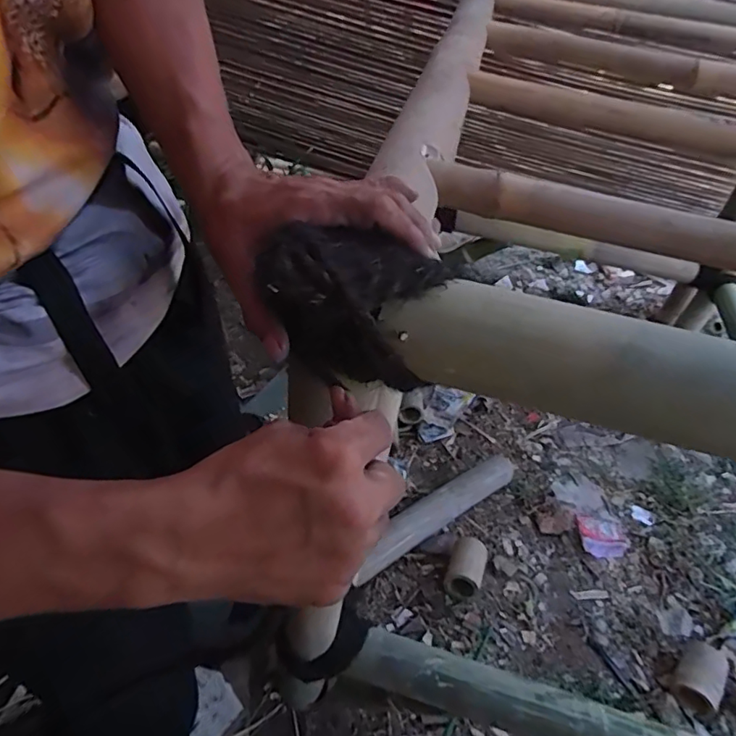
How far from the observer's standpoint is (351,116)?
1703 mm

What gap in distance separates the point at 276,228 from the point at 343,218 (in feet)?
0.14

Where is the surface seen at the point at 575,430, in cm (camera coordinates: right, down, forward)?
(54.5, 16.4, 141.9)

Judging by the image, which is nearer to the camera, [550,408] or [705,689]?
[550,408]

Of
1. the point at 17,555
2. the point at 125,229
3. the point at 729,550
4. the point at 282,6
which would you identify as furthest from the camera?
the point at 282,6

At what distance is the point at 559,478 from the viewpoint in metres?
1.28

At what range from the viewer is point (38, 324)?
0.33 m

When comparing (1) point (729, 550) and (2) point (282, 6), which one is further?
(2) point (282, 6)

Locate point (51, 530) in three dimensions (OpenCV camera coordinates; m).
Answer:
(-0.125, 0.065, 0.215)

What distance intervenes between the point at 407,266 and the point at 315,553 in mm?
165

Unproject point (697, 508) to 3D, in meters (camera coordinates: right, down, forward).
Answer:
(0.769, 0.327, 1.261)

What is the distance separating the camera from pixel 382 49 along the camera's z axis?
162.6 cm

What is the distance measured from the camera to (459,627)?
40.40 inches

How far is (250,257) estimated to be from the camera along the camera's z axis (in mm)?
329

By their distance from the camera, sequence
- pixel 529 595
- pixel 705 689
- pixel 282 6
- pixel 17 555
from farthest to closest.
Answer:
pixel 282 6 > pixel 529 595 > pixel 705 689 > pixel 17 555

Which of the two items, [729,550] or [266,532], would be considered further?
[729,550]

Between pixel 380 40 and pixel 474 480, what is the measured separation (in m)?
1.32

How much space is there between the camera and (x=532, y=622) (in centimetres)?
105.4

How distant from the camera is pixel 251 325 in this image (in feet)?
1.08

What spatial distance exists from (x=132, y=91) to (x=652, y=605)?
1.25 meters

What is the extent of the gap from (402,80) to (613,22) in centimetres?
64.2

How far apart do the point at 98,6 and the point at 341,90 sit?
59.77 inches

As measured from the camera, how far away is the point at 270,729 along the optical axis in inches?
34.18
